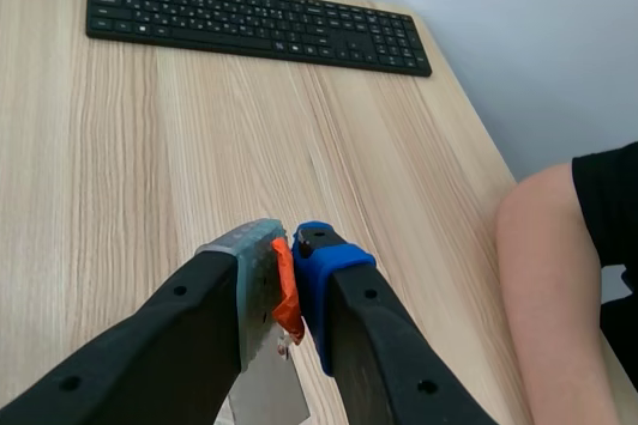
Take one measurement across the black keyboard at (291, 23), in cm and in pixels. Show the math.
Physical size ≈ 41.3 cm
Edges: (86, 0), (421, 38)
Apparent size = sqrt((421 - 86)^2 + (38 - 0)^2) = 337 px
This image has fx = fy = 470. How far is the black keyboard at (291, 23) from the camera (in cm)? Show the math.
Distance from the camera = focal length * physical size / apparent size = 470 * 41.3 / 337 = 57.6 cm
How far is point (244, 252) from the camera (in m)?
0.105
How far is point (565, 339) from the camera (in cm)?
37.8
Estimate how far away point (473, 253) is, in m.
0.473
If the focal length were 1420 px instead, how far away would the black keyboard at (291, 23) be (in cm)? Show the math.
Distance from the camera = focal length * physical size / apparent size = 1420 * 41.3 / 337 = 174.0 cm
